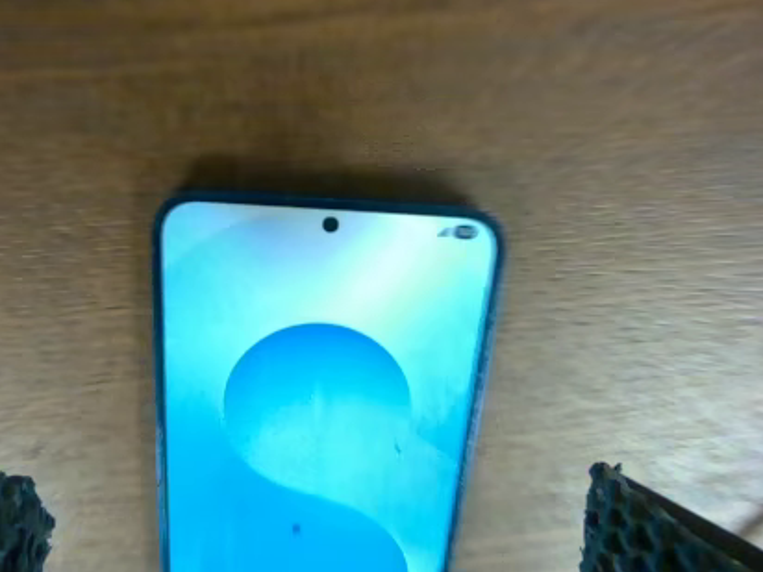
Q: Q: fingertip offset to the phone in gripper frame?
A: Right by 0.2 centimetres, up by 1.2 centimetres and forward by 4.5 centimetres
